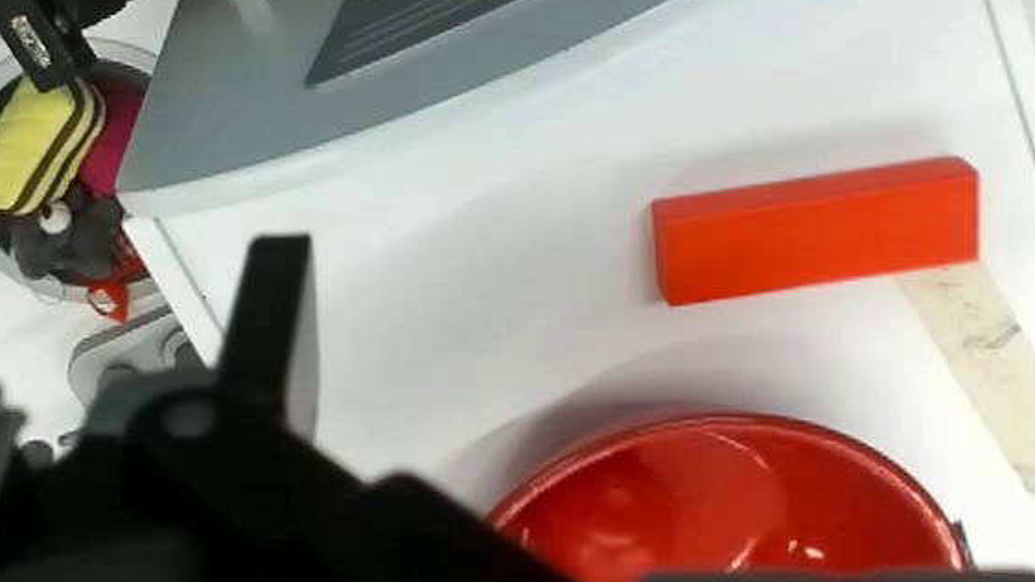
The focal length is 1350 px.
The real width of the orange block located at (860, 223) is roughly 3.1 cm.
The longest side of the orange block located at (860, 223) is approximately 9.3 cm.
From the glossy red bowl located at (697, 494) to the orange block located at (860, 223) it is 9.8 cm.
